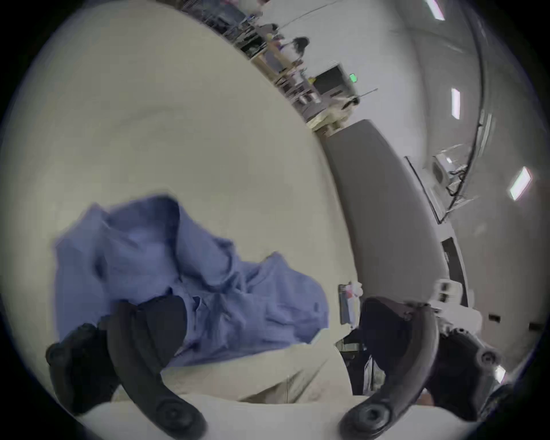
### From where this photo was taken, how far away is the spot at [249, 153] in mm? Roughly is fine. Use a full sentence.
From where the picture was taken, the spot at [249, 153] is about 341 mm away.

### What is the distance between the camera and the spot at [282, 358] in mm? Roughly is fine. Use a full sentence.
The distance between the lens and the spot at [282, 358] is 222 mm.

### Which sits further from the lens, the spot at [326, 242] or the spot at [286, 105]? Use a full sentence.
Of the spot at [286, 105] and the spot at [326, 242], the one with the larger depth is the spot at [286, 105].

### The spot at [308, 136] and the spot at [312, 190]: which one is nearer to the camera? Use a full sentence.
Of the two, the spot at [308, 136] and the spot at [312, 190], the one nearest the camera is the spot at [312, 190].

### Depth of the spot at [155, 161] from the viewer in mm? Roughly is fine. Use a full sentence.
The range from the camera to the spot at [155, 161] is 159 mm.

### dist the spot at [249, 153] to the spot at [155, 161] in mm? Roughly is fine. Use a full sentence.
The distance of the spot at [249, 153] from the spot at [155, 161] is about 217 mm.

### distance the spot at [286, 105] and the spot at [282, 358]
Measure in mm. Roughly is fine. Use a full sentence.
A string stretched from the spot at [286, 105] to the spot at [282, 358] would measure 1305 mm.

